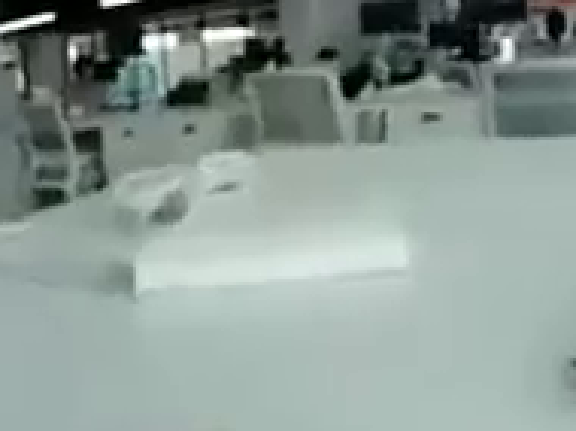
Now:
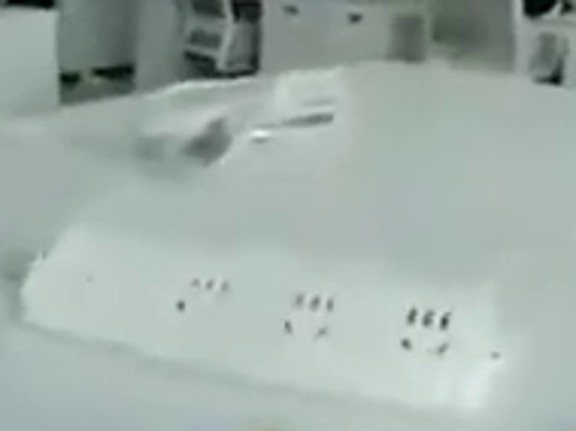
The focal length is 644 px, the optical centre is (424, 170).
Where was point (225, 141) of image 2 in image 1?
[182, 207]
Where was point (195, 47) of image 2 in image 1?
[43, 182]
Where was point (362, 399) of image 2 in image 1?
[344, 279]
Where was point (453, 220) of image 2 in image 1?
[351, 218]
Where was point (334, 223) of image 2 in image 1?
[280, 232]
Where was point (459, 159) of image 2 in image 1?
[338, 192]
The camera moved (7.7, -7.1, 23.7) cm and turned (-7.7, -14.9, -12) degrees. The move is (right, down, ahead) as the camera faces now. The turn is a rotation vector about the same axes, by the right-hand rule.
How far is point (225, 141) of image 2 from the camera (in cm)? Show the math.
Match in image 1: (182, 207)
Lens distortion: too large to triangulate
Depth by eye ≈ 49.1 cm
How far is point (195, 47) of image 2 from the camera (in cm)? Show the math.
Match in image 1: (43, 182)
Lens distortion: too large to triangulate
Depth by eye ≈ 334.4 cm
